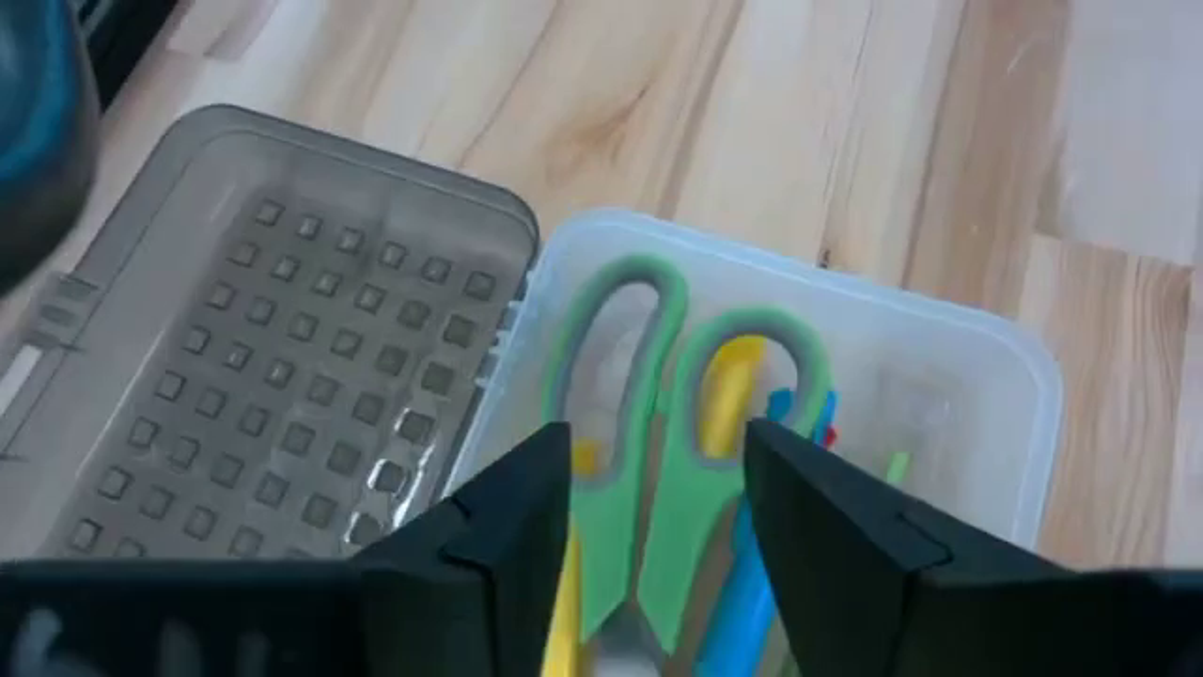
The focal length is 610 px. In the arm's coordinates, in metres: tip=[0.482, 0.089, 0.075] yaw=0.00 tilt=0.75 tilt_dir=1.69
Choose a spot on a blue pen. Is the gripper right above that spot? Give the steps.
Blue pen: pixel (745, 610)
Going straight down, the gripper lands at: (668, 494)
Gap right in the picture ≈ 0.018 m
Gap up in the picture ≈ -0.027 m
Picture right, in the arm's axes = (cos(yaw), sin(yaw)) = (cos(0.00), sin(0.00)) = (1.000, 0.000)
Picture up, in the arm's axes = (-sin(yaw), cos(yaw)) = (0.000, 1.000)
Move = gap right * picture right + gap up * picture up = 0.018 * (1.000, 0.000) + (-0.027) * (0.000, 1.000) = (0.018, -0.027) m
New position = tip + move = (0.482, 0.089) + (0.018, -0.027) = (0.500, 0.062) m
Length of the move = sqrt(0.018^2 + (-0.027)^2) = 0.032 m
Lined up (within 0.02 m)? 0.032 >= 0.02, so no
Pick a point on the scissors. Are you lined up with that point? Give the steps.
Scissors: pixel (700, 486)
Going straight down, the gripper lands at: (668, 494)
Gap right in the picture ≈ 0.008 m
Gap up in the picture ≈ 0.002 m
Picture right, in the arm's axes = (cos(yaw), sin(yaw)) = (cos(0.00), sin(0.00)) = (1.000, 0.000)
Picture up, in the arm's axes = (-sin(yaw), cos(yaw)) = (0.000, 1.000)
Move = gap right * picture right + gap up * picture up = 0.008 * (1.000, 0.000) + 0.002 * (0.000, 1.000) = (0.008, 0.002) m
New position = tip + move = (0.482, 0.089) + (0.008, 0.002) = (0.490, 0.091) m
Length of the move = sqrt(0.008^2 + 0.002^2) = 0.008 m
Lined up (within 0.02 m)? 0.008 < 0.02, so yes
